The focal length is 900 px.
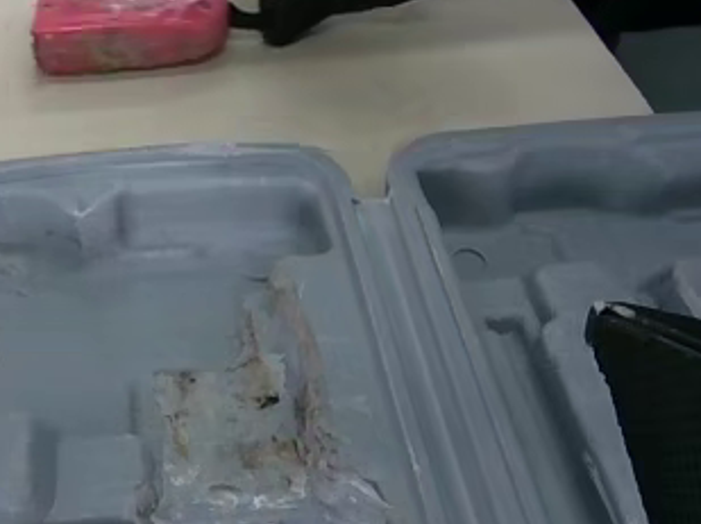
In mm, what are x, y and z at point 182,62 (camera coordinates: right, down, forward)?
(-53, -63, 276)

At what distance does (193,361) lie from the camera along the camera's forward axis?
19.4 cm

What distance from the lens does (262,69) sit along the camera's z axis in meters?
0.28

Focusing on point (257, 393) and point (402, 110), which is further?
point (402, 110)

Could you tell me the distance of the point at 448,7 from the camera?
30.3 centimetres

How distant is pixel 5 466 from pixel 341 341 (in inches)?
2.66

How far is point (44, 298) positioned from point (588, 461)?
0.12m

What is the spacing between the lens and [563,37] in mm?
291

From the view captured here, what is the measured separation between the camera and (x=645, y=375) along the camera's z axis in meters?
0.10

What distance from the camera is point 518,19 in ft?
0.98

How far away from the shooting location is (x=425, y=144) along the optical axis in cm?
21.2

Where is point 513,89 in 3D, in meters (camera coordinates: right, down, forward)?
(0.047, -0.051, 0.273)

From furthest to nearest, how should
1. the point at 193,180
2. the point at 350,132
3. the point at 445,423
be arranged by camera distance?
the point at 350,132, the point at 193,180, the point at 445,423

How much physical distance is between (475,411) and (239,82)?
0.15 metres

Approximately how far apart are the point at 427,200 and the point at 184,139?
0.292 ft

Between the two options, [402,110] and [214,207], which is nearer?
[214,207]

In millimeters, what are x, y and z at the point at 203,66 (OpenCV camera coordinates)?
(-47, -62, 278)

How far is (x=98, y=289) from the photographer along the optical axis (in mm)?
208

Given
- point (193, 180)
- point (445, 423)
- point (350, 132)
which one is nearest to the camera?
point (445, 423)

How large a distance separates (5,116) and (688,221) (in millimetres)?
194

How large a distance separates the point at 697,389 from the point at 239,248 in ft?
0.47

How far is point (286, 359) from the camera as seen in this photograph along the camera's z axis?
184 mm
